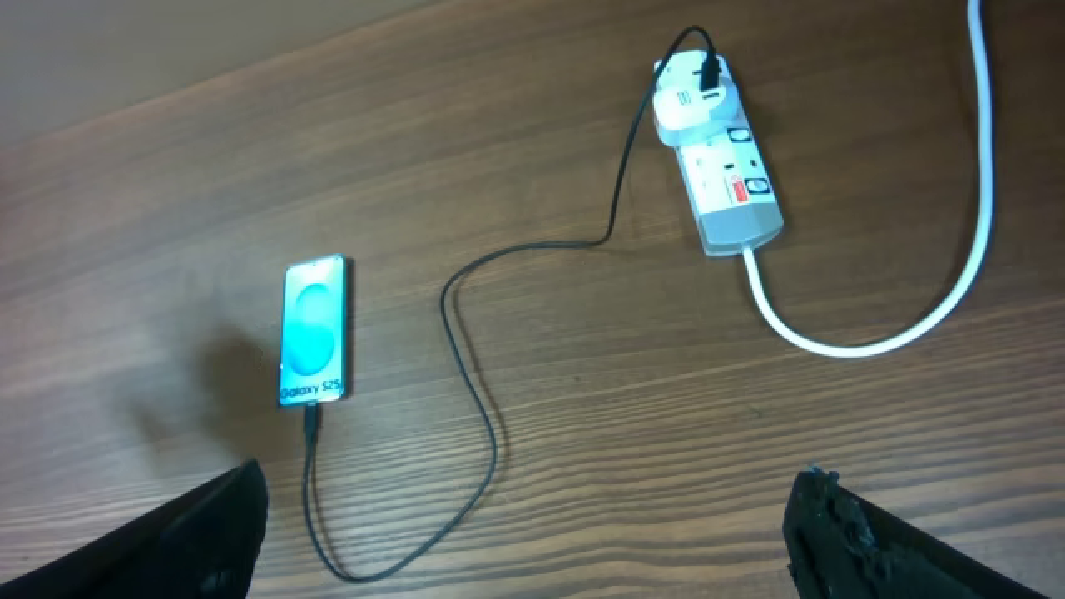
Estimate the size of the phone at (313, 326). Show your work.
Real size ≈ 14.4 cm
Edge pixels: (312, 404), (315, 260)
Size in pixels = √((315 - 312)² + (404 - 260)²) = 144 px
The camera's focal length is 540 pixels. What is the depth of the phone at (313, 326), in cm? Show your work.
Depth = focal length × real size / size in pixels = 540 × 14.4 / 144 = 54.0 cm
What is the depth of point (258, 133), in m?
0.644
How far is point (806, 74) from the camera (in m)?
0.511
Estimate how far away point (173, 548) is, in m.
0.071
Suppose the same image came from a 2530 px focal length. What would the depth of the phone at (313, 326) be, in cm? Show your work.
Depth = focal length × real size / size in pixels = 2530 × 14.4 / 144 = 253.0 cm
